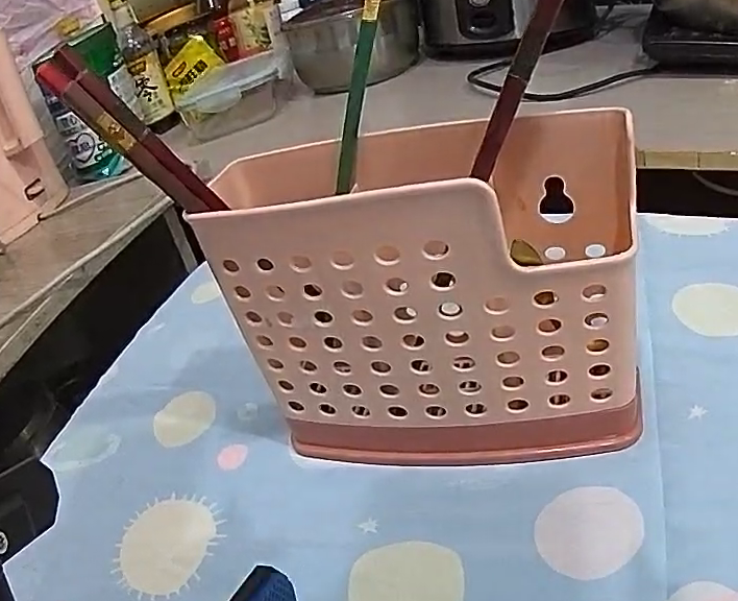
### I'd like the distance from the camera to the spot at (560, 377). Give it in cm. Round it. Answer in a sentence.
I'd estimate 27cm.

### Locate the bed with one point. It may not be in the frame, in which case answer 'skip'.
skip

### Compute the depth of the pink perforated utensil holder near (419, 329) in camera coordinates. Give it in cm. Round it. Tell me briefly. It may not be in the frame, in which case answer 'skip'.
Maybe 27cm.

